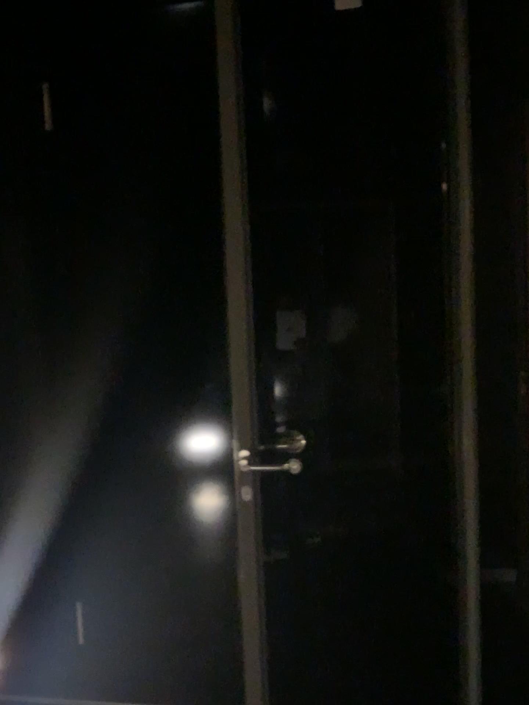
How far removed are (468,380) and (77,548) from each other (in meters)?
1.51

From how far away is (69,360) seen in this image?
2.13m

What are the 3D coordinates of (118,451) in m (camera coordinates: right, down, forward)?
(-0.52, 0.38, 2.12)

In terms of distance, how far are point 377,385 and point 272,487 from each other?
499 millimetres

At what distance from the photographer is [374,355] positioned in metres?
1.96

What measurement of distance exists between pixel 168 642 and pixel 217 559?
1.22ft

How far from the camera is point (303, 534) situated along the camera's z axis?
6.66 ft

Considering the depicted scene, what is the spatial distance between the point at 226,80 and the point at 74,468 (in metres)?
1.42

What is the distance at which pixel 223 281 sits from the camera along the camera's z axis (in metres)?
1.95

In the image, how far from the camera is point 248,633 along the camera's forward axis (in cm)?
202

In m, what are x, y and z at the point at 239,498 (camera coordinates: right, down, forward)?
(-0.07, 0.48, 1.85)

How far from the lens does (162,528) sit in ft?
6.95

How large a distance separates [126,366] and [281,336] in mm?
580

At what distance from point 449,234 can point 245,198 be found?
0.62 meters

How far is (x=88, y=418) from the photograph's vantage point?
2.13 meters

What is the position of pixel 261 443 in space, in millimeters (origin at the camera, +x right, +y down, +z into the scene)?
(-5, 322, 1937)

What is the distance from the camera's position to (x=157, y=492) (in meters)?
2.11

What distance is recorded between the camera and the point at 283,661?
6.79 feet
